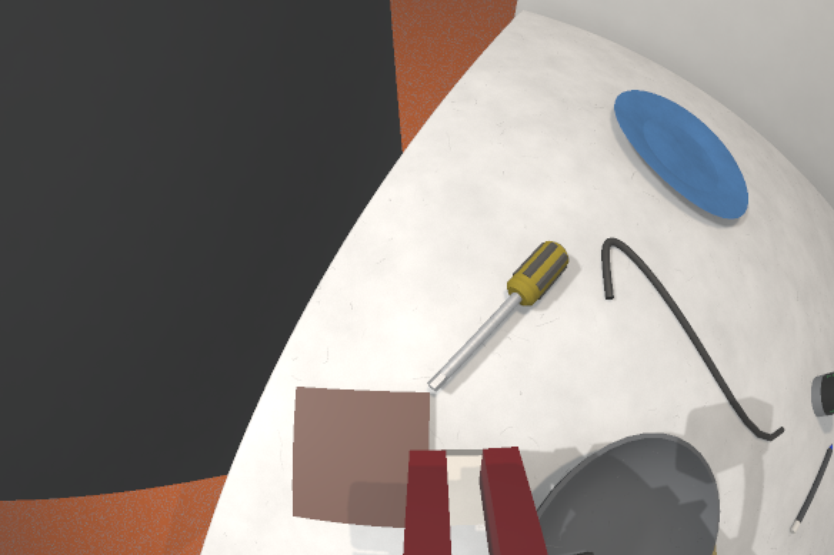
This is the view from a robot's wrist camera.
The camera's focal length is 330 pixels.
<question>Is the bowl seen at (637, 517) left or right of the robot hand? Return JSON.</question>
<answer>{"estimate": "right"}</answer>
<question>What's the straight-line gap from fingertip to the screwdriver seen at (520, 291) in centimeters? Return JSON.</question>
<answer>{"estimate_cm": 12.2}</answer>
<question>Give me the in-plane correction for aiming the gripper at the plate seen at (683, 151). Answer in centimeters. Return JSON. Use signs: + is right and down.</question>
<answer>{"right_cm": 27.6, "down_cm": -15.6}</answer>
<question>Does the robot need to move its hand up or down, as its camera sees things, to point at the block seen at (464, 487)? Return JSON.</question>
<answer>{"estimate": "down"}</answer>
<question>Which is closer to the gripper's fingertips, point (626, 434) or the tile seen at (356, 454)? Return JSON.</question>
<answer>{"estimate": "tile seen at (356, 454)"}</answer>
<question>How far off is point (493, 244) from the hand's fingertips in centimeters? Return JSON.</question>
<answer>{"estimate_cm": 16.5}</answer>
